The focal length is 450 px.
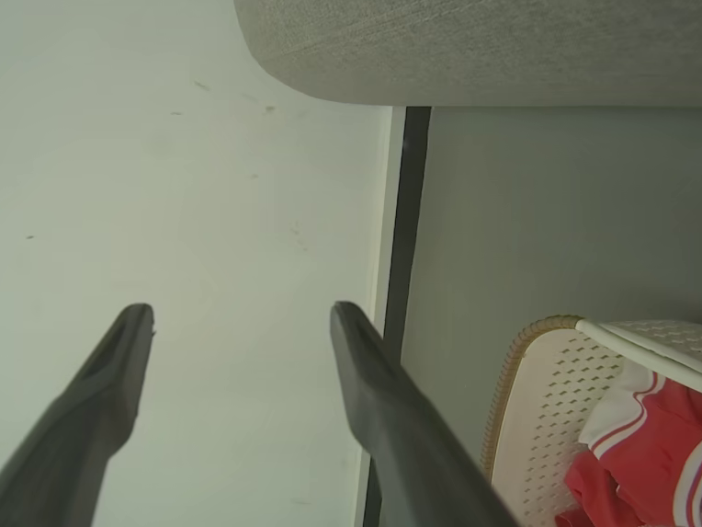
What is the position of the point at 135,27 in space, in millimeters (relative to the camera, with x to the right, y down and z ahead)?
(-258, -288, 516)

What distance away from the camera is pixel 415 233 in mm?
779

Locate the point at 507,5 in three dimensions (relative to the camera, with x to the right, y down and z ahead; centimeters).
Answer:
(5.7, -9.5, 18.4)

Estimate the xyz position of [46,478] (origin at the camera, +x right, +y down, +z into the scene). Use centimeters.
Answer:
(-4.7, 3.4, 5.9)

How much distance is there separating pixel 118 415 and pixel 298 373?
730mm

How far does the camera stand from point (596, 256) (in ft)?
1.683

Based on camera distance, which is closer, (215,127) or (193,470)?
(215,127)

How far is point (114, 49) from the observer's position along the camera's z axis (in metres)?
0.513

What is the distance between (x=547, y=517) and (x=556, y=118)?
1.420 feet

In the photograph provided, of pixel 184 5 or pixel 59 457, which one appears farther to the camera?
pixel 184 5

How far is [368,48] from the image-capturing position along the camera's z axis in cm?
27.3

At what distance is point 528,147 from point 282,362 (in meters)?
0.485

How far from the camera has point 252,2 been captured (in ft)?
1.197

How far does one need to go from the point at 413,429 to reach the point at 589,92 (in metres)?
0.210

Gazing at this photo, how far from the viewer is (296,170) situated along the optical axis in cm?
66.3

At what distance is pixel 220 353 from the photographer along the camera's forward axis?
712mm

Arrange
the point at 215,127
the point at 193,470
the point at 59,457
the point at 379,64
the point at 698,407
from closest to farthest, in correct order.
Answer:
the point at 59,457, the point at 379,64, the point at 698,407, the point at 215,127, the point at 193,470

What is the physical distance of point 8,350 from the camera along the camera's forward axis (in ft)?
1.851

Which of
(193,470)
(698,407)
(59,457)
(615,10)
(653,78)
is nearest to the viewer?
(59,457)

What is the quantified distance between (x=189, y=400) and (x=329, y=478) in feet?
1.236

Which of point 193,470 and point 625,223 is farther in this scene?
point 193,470

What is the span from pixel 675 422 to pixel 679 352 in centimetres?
7.4

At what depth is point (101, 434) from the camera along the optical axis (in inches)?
2.88
